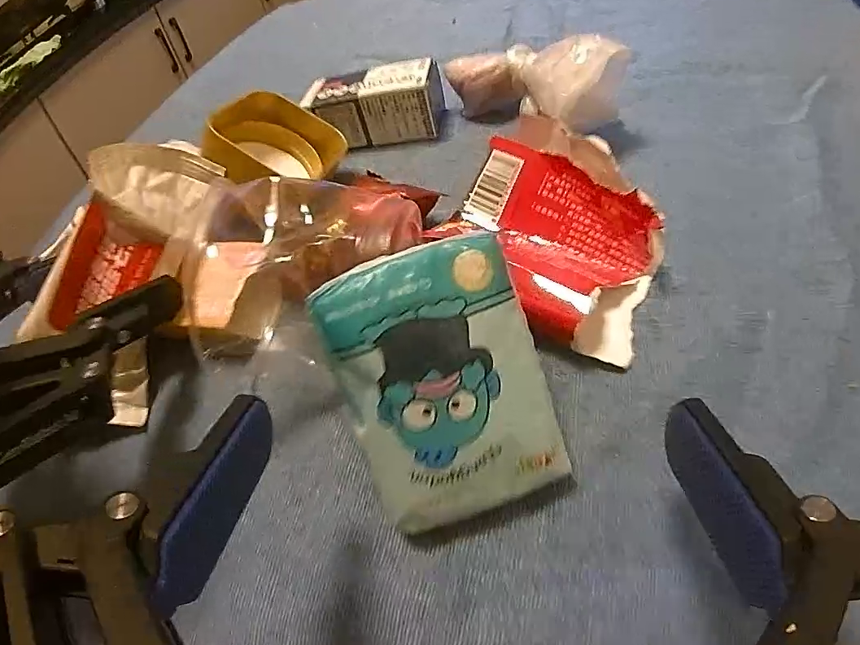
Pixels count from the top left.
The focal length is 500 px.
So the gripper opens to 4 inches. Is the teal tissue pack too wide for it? no
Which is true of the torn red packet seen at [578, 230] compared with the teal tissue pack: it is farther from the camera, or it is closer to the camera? farther
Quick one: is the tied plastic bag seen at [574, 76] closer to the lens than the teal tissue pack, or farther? farther
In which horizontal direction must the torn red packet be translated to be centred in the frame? left
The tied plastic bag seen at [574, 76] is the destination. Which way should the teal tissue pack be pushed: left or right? right
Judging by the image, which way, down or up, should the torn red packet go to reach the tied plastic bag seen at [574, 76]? up
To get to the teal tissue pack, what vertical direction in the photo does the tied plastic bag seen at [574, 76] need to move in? down
